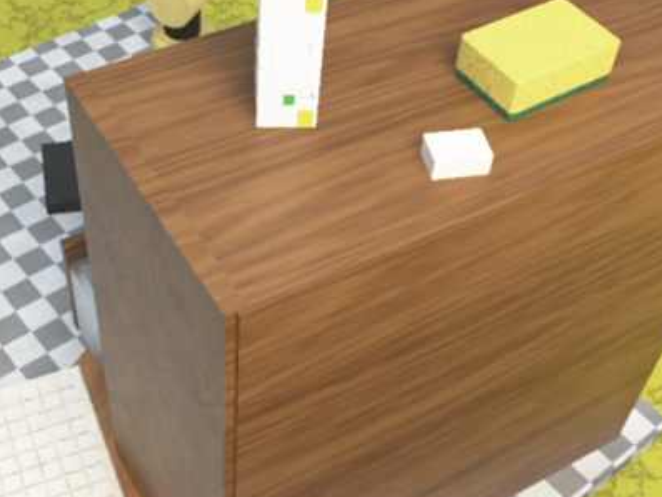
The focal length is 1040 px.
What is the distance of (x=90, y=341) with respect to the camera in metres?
1.053

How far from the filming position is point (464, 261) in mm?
644

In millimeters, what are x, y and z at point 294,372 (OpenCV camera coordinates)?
(-22, 74, 624)

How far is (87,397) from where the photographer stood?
3.407 feet

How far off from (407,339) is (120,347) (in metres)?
0.258

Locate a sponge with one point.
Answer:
[536,59]

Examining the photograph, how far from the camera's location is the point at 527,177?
63.9cm

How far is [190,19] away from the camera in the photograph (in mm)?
1385

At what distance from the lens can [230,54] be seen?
0.699m

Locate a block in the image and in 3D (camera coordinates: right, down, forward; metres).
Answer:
[456, 154], at (0.075, -0.057, 0.626)

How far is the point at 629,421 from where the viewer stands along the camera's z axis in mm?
1091

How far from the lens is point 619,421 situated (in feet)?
3.408

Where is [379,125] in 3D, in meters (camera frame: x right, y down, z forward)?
(0.031, -0.078, 0.661)
